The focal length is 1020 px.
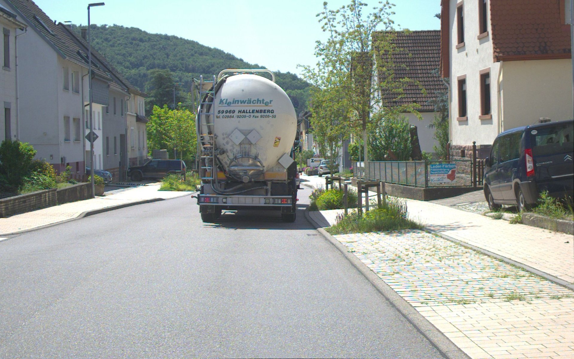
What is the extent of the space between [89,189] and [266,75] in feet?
57.3

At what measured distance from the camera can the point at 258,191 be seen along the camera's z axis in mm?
24919

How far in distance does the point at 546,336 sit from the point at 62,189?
28.3m

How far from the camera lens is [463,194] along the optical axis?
33.1 metres

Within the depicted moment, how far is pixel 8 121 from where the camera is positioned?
40708 millimetres

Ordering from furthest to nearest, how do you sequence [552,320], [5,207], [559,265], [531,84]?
[531,84] → [5,207] → [559,265] → [552,320]

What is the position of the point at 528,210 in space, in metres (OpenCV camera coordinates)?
(5.10, 0.72, 21.49)

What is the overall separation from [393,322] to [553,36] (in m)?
25.0

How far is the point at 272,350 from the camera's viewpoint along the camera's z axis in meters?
8.28

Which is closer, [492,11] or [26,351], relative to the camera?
[26,351]

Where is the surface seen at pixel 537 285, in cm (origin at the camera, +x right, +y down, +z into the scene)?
(292, 125, 1185)

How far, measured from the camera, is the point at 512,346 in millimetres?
8169

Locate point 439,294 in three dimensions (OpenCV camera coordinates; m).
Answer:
(1.72, 1.32, 11.44)

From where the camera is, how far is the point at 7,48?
40366mm

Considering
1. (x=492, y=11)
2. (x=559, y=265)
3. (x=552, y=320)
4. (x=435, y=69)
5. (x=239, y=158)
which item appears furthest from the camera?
(x=435, y=69)

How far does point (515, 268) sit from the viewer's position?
537 inches

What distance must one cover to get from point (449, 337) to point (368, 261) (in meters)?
6.77

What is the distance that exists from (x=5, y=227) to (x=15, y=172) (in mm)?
15594

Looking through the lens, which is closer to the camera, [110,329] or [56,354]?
[56,354]

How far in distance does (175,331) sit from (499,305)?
11.1ft

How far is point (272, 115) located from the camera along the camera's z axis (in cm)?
2453

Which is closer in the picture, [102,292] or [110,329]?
[110,329]

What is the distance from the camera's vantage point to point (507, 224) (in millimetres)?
21256
